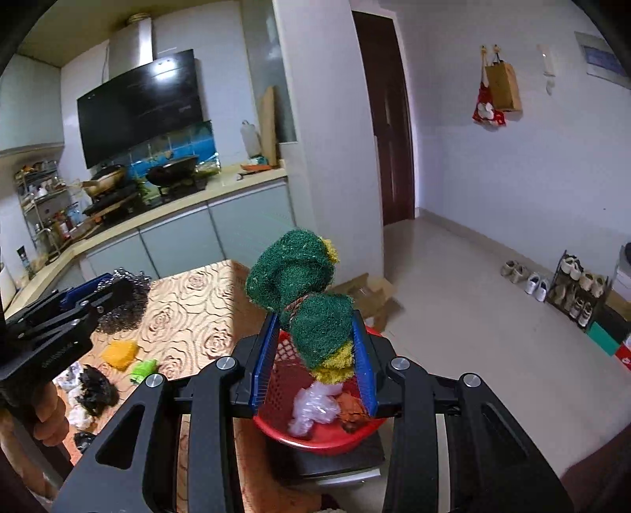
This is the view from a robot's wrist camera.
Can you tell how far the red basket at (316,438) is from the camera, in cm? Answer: approximately 33.3 cm
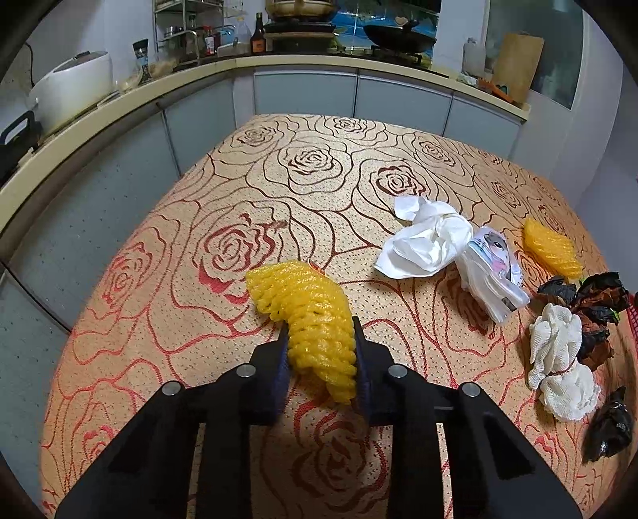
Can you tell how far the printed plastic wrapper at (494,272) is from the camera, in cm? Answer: approximately 10.9 cm
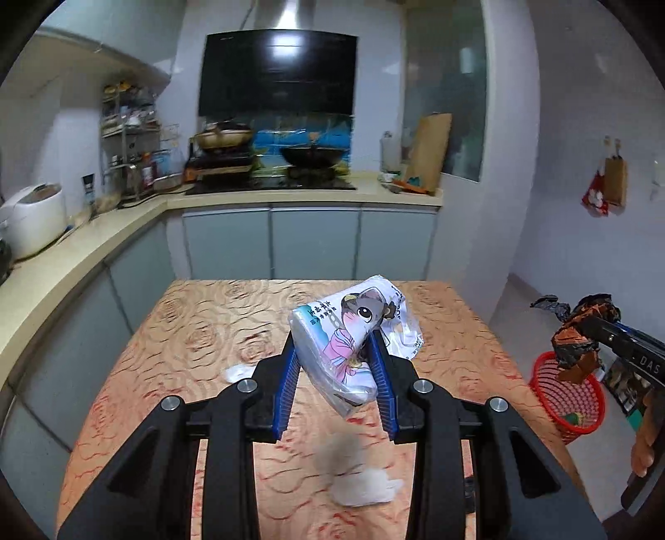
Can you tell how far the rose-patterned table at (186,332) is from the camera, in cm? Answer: approximately 37.5 cm
